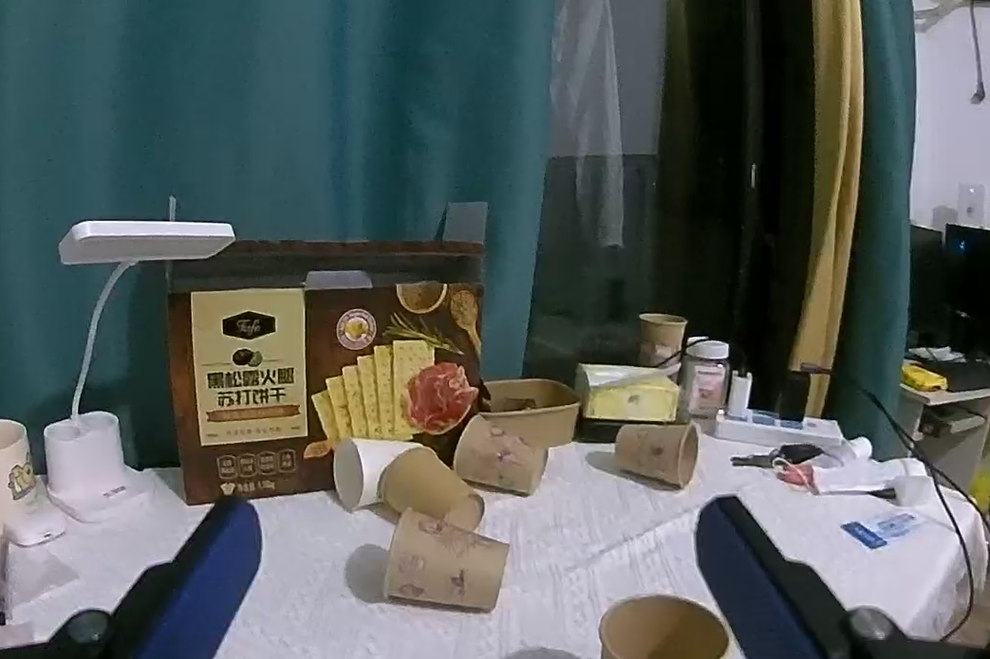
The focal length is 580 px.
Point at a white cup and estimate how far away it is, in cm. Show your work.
Position in the image: (358, 457)
Edges: (372, 504), (377, 440)
Size in the image = √((377 - 372)² + (504 - 440)²) = 64 px
Physical size ≈ 6.2 cm
Distance from the camera = focal length · physical size / size in the image = 580 · 6.2 / 64 = 56.2 cm
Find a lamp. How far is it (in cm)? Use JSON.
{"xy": [89, 479], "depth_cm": 47.3}
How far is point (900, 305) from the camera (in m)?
1.006
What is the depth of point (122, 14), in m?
0.452
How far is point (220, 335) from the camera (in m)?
0.503
